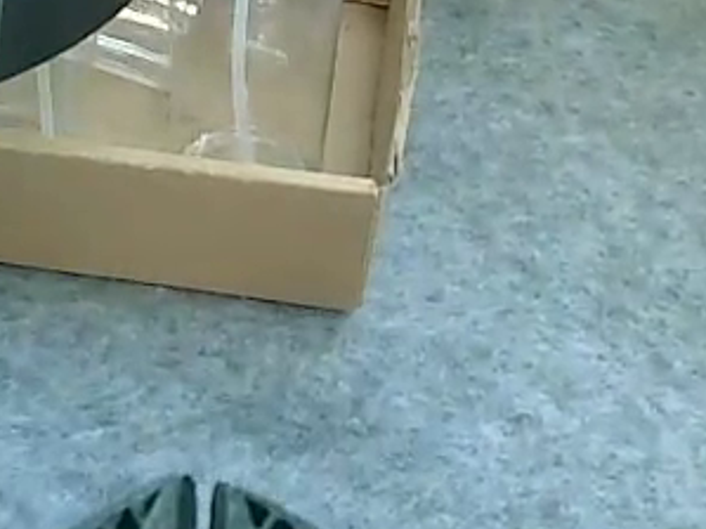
distance from camera to the box at [105, 218]: 242 millimetres
depth at the spot at pixel [329, 237]: 243 millimetres
the spot at pixel [386, 239] or the spot at pixel [206, 435] nearer camera: the spot at pixel [206, 435]
depth reading for the spot at pixel [289, 83]: 266 millimetres
depth to the spot at pixel [688, 324]: 275 millimetres
